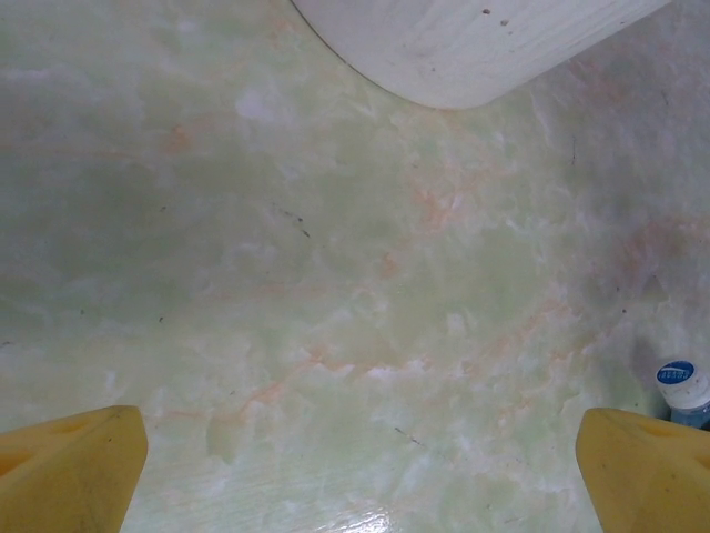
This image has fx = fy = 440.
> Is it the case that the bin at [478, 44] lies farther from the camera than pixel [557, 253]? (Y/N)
N
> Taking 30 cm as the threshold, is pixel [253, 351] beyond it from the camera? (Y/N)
N
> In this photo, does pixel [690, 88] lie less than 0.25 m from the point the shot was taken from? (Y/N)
N
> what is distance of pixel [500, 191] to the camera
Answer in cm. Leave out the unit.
29.7
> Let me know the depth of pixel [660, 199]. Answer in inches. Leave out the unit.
15.9
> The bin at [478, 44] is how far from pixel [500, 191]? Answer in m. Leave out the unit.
0.105
